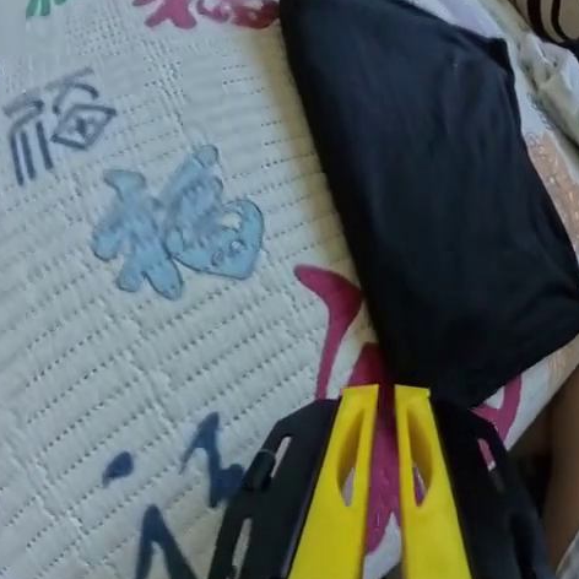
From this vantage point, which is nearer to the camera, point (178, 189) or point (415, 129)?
point (178, 189)

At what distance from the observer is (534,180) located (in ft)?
1.101

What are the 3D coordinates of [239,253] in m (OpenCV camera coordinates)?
(-0.030, -0.022, 0.214)

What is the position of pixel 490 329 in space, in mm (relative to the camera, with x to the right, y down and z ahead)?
(162, 27, 248)

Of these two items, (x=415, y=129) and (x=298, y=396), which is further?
(x=415, y=129)

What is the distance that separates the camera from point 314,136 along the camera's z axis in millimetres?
256

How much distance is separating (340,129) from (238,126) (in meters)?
0.071

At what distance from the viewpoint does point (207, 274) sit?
0.205 metres

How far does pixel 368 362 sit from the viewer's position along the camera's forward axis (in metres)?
0.221

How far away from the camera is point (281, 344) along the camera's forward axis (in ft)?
0.675

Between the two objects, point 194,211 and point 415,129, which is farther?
point 415,129

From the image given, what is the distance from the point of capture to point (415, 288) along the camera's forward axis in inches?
9.26

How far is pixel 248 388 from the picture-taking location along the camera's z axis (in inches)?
7.56

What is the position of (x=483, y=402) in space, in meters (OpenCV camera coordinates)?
(0.156, 0.088, 0.237)

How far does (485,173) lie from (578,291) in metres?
0.172

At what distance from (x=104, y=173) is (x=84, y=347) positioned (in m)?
0.103

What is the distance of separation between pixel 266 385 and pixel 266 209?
0.366ft

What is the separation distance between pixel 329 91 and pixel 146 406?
243 millimetres

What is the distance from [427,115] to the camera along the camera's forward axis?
28.5 cm

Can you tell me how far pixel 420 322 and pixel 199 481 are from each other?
17.5 centimetres

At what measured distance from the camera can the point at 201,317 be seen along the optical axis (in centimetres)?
19.6
